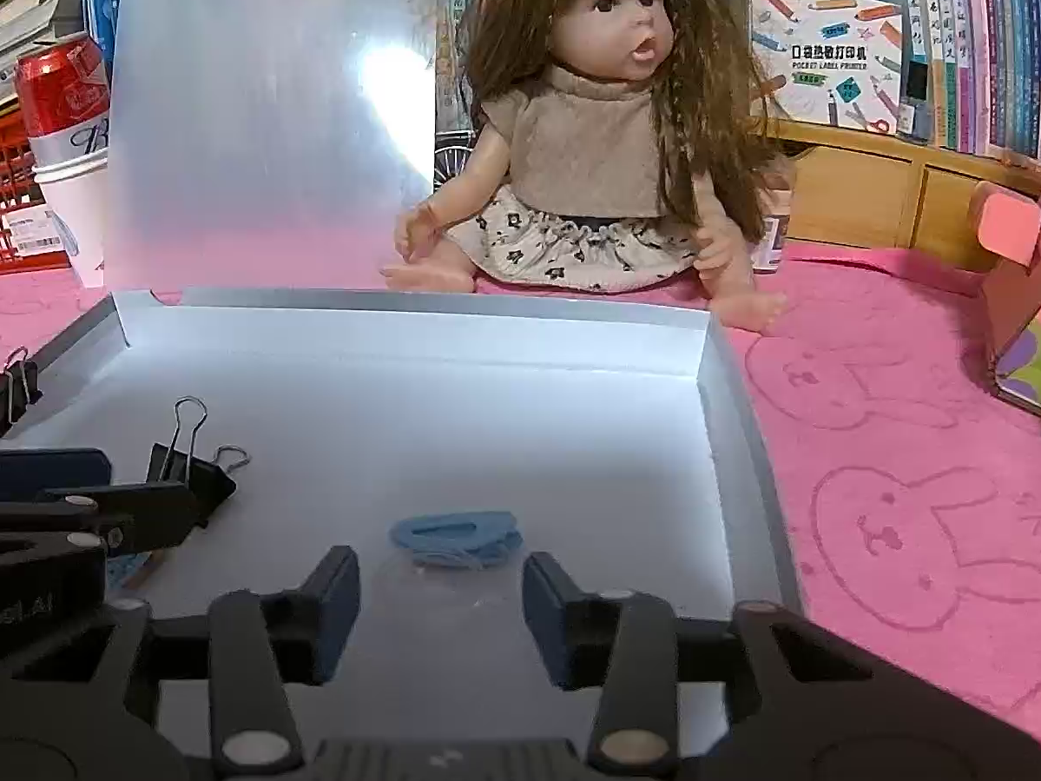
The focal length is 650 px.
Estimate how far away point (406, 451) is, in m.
0.24
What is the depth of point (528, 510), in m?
0.21
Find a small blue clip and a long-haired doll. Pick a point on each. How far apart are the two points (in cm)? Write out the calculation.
Small blue clip: at (477, 541), depth ≈ 18.5 cm
Long-haired doll: at (611, 172), depth ≈ 32.7 cm
Difference across the image ≈ 18.4 cm
Depth difference = 32.7 - 18.5 = 14.2 cm
Distance = √(difference across the image² + depth difference²) = √(18.4² + 14.2²) = 23.2 cm
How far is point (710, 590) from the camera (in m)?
0.18
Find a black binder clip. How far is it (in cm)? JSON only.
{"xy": [206, 478], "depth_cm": 21.1}
